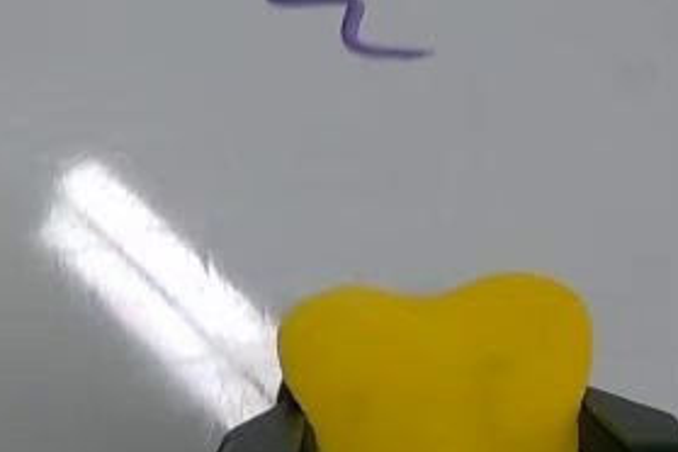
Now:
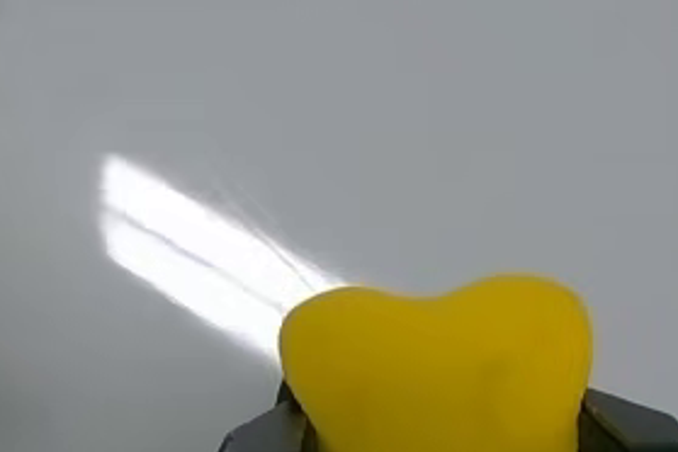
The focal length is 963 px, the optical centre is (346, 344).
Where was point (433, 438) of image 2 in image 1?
moved
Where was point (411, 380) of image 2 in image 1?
moved
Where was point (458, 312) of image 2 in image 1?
moved
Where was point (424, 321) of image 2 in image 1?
moved
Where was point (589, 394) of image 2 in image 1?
on the gripper
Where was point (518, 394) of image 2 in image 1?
moved
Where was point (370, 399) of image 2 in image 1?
moved
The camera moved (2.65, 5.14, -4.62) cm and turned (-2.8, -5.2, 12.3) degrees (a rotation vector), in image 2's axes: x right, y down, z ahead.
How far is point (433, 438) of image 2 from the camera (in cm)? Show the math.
Same point in image 1: it moved, so can't triangulate
Depth by eye ≈ 9.5 cm
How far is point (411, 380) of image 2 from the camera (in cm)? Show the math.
Same point in image 1: it moved, so can't triangulate
Depth by eye ≈ 9.8 cm
